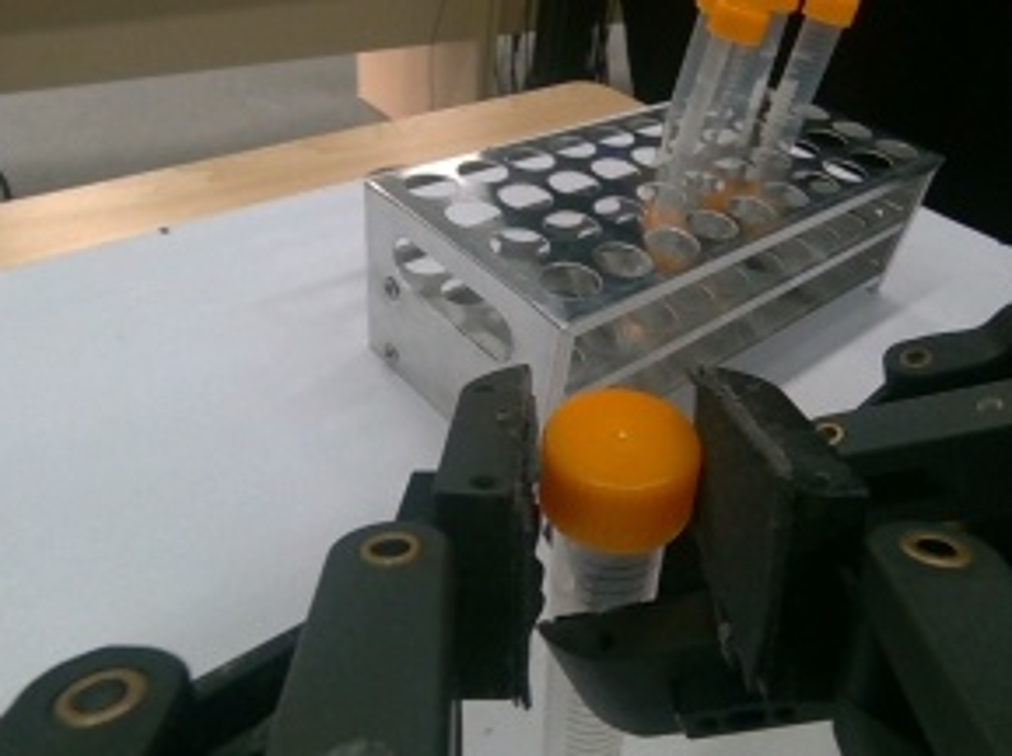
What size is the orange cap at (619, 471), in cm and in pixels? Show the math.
Actual size: about 2.1 cm
Endpoints: (619, 390), (619, 551)
Size in pixels = 551 - 390 = 161 px
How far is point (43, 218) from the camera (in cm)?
39.1
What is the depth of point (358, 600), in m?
0.063
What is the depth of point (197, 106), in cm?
207.3
